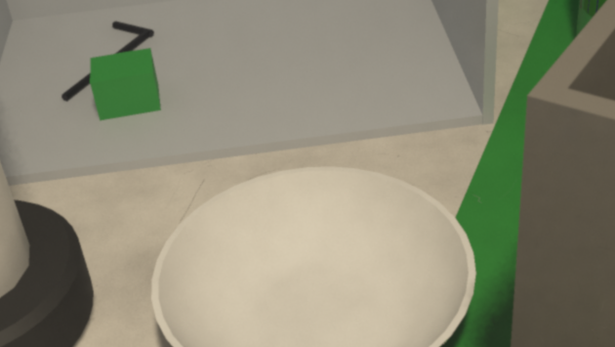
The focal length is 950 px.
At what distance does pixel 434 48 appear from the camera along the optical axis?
0.590 metres

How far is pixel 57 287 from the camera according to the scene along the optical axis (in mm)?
410

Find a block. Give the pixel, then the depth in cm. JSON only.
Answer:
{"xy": [124, 84], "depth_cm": 54.7}

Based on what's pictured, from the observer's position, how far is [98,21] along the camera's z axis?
0.655 meters

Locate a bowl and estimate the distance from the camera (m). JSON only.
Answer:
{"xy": [313, 282], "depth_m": 0.440}

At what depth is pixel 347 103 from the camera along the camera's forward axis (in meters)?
0.551

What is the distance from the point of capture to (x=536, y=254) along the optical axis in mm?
286

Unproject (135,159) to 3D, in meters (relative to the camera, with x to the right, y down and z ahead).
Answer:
(-0.095, -0.008, 0.525)

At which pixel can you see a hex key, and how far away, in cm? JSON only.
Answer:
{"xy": [131, 45], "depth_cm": 61.7}

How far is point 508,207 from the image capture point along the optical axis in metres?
0.476

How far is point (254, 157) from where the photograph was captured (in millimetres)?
528

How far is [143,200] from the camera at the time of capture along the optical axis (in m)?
0.506

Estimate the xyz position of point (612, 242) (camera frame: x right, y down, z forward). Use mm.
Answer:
(85, 19, 266)
